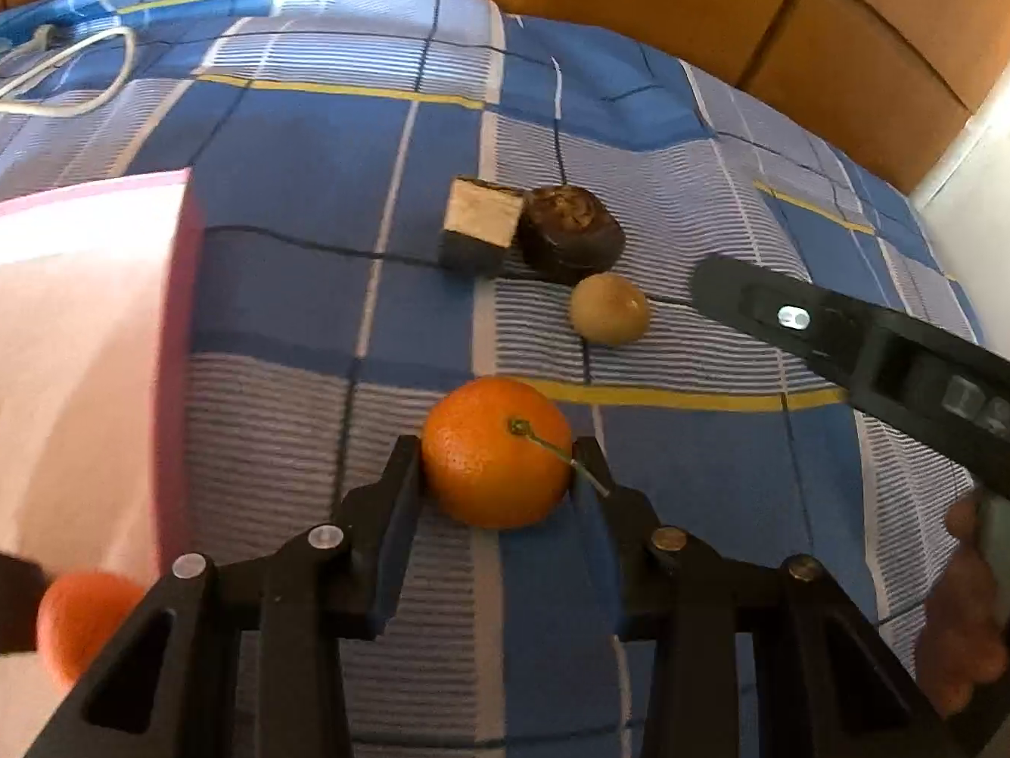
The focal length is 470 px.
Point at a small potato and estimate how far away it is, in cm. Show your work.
Location: (610, 309)
Edges: (570, 309), (650, 309)
Apparent size = 650 - 570 = 80 px
Actual size ≈ 2.8 cm
Depth = focal length × actual size / apparent size = 470 × 2.8 / 80 = 16.4 cm
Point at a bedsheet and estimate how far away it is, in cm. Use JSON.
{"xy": [324, 111], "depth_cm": 20.2}
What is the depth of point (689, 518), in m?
0.14
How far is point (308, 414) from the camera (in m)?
0.12
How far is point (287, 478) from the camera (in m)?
0.11
